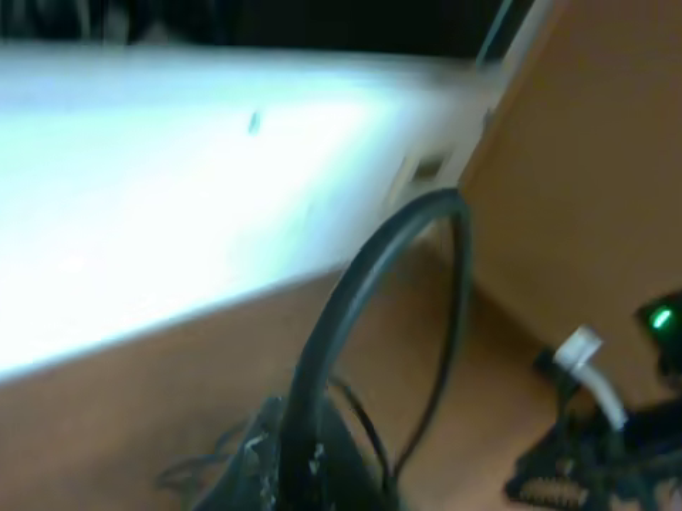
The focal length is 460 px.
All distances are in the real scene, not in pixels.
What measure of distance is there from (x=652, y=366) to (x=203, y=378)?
0.761 meters

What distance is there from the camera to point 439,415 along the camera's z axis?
2.397 feet

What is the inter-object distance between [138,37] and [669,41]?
74.2 centimetres

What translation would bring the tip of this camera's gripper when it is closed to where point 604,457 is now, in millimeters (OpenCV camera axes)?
(203, 117, 261)

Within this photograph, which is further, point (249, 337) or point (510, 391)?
point (510, 391)

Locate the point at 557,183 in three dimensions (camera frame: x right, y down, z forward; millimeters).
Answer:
(397, -132, 879)

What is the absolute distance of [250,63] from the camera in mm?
537

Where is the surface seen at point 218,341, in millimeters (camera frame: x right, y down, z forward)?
(-190, 132, 697)

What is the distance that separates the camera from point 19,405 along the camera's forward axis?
1.731 ft

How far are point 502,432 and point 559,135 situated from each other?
52.5 centimetres

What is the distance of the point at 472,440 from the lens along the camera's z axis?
2.342 ft

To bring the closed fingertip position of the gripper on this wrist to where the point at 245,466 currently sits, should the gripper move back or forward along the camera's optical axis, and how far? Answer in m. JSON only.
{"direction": "back", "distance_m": 0.031}

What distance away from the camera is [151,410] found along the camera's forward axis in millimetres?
579

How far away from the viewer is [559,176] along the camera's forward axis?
874 millimetres

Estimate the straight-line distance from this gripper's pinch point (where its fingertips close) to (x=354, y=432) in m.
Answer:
0.605

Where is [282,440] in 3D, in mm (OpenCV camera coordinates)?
(-10, 31, 76)

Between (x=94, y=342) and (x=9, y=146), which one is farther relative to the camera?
(x=94, y=342)

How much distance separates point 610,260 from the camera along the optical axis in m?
0.846

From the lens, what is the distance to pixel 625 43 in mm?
749

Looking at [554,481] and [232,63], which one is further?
[232,63]

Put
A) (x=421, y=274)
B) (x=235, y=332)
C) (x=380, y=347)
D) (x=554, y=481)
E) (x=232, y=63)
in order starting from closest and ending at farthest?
(x=554, y=481) < (x=232, y=63) < (x=235, y=332) < (x=380, y=347) < (x=421, y=274)

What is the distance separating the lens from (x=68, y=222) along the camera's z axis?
471 millimetres

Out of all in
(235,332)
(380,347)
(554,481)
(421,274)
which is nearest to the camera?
(554,481)

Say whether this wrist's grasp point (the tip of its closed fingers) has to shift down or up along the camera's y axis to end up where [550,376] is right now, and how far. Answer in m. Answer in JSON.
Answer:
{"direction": "down", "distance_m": 0.069}

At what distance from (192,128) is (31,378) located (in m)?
0.382

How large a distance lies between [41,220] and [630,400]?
981 mm

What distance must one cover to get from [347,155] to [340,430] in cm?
66.0
